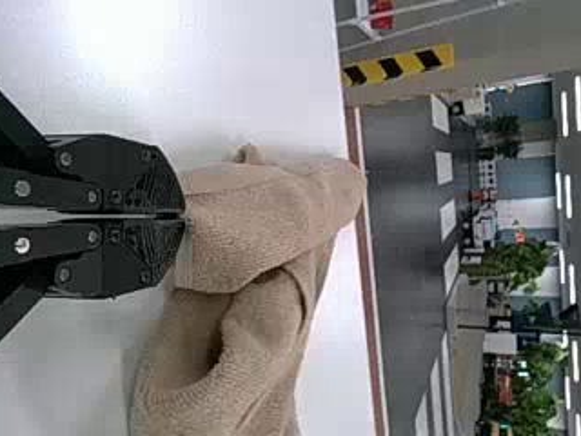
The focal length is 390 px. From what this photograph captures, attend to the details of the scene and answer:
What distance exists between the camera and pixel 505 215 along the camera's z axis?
35.857 ft

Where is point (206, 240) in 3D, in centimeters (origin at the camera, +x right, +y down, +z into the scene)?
(-4.5, 1.2, 21.5)

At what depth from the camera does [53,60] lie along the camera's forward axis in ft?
0.63

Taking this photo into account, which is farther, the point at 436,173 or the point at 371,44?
the point at 436,173

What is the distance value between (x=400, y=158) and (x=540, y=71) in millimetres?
2044

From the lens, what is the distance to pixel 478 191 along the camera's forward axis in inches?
439.86

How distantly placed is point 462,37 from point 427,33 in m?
0.16

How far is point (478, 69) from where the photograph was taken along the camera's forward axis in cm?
199.6

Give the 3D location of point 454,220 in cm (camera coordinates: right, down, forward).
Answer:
(336.1, 5.5, 782.1)

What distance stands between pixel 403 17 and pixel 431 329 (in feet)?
14.19

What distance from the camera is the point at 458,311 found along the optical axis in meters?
6.64

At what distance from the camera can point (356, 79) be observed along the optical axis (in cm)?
204.0

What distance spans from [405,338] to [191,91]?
4113 millimetres

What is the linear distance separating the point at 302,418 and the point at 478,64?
2.00 m

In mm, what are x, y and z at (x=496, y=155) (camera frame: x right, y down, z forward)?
(5978, -1819, 10982)

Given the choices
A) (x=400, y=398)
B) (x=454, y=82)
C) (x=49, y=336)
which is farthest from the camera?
(x=400, y=398)

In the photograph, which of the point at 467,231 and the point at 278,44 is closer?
the point at 278,44

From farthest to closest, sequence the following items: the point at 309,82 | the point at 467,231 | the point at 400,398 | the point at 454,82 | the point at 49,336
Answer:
the point at 467,231 > the point at 400,398 > the point at 454,82 > the point at 309,82 > the point at 49,336

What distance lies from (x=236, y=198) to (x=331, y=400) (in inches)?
12.41

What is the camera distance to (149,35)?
243 millimetres

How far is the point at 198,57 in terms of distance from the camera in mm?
276

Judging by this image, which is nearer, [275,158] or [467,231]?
[275,158]

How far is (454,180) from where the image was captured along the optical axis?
26.888 ft
